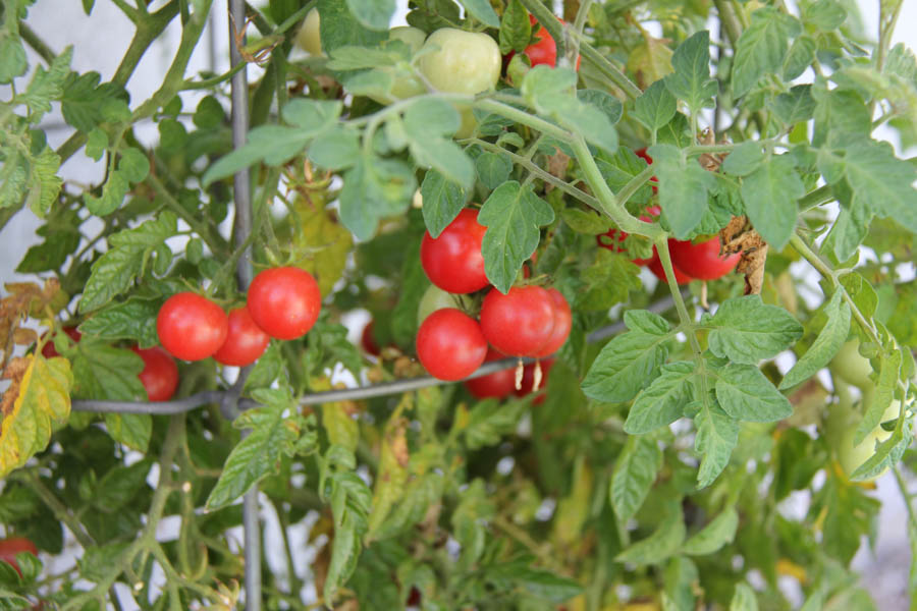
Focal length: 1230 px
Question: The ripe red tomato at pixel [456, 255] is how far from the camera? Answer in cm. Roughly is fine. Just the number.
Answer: 48

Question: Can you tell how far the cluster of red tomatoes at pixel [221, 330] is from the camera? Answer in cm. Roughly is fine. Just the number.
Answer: 50

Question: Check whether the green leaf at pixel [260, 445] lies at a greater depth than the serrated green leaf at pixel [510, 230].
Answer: Yes.

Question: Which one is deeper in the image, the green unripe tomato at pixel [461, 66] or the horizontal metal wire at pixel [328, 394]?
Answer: horizontal metal wire

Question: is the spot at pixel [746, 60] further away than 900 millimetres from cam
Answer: No.

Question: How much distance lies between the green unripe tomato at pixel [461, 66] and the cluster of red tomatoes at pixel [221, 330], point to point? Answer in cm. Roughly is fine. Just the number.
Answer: 15

